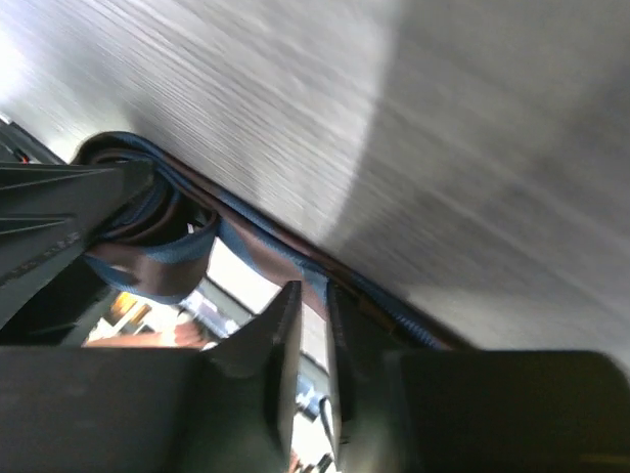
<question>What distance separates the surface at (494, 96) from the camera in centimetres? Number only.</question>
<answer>5.4</answer>
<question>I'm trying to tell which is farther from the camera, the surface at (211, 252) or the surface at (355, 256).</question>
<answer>surface at (211, 252)</answer>
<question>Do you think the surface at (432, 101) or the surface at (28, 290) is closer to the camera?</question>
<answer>surface at (432, 101)</answer>
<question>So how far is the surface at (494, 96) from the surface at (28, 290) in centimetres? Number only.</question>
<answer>15.7</answer>
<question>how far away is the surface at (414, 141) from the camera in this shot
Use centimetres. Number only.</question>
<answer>7.0</answer>
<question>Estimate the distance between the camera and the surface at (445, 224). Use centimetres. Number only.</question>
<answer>8.3</answer>
